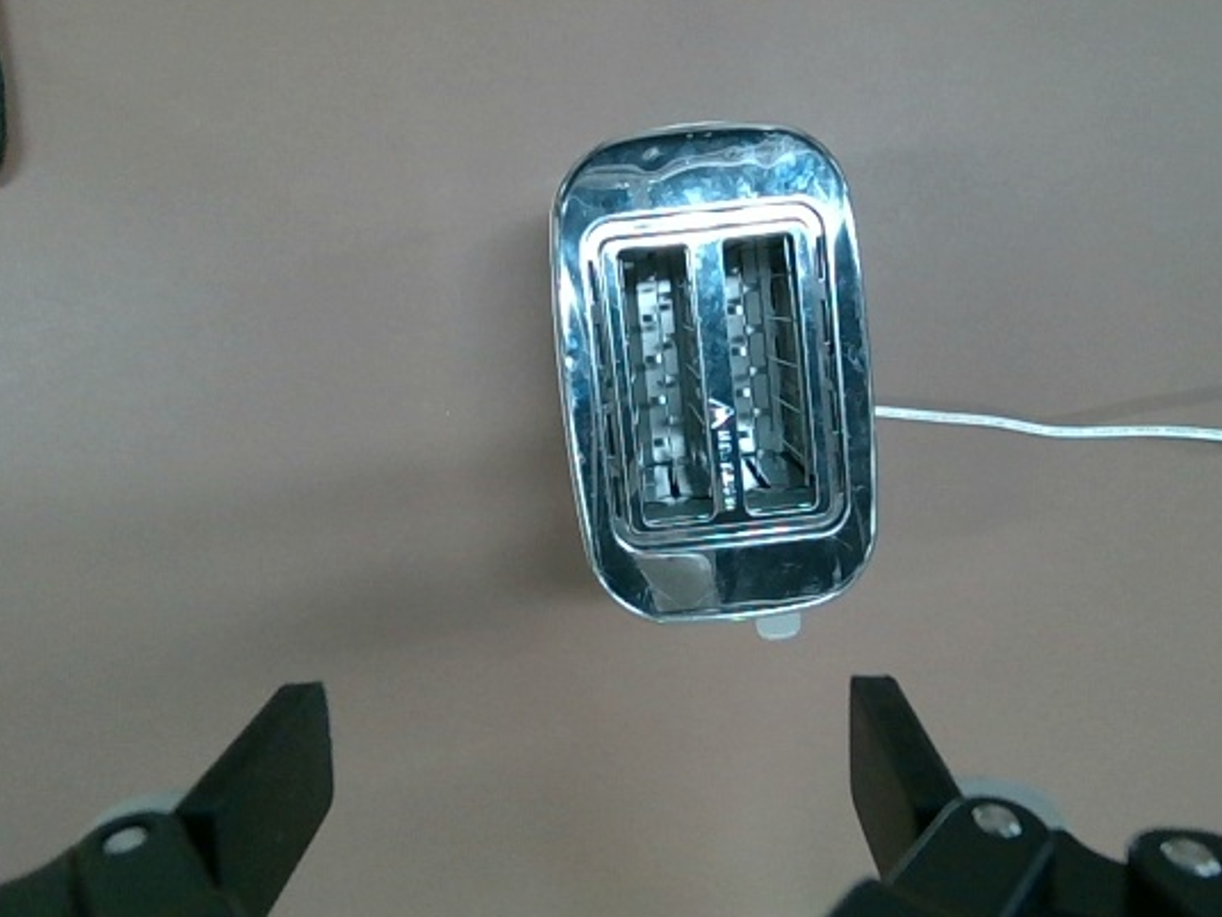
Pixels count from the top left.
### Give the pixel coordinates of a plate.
I don't see any plate in this image.

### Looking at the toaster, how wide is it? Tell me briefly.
The toaster: about 0.154 m.

